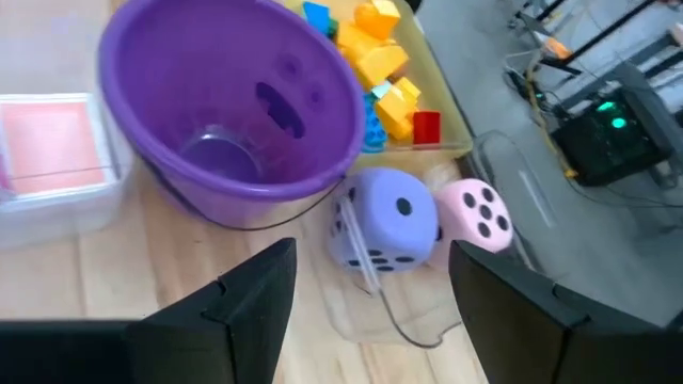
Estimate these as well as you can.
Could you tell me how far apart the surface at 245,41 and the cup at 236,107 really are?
Approx. 6.9cm.

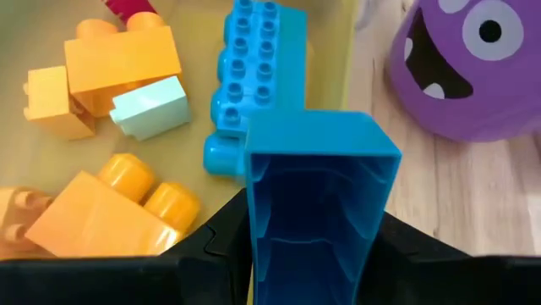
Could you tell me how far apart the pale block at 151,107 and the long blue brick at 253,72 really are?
Approx. 6.1cm.

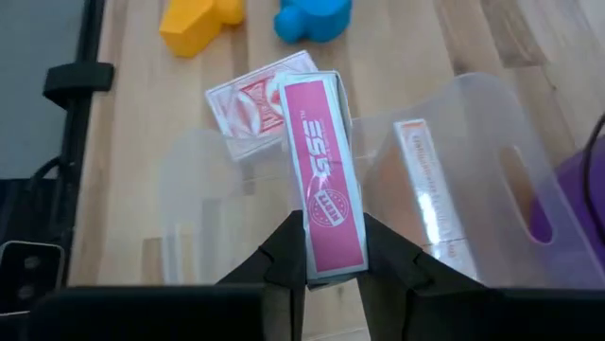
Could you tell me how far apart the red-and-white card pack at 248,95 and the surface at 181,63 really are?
Approx. 8.5cm.

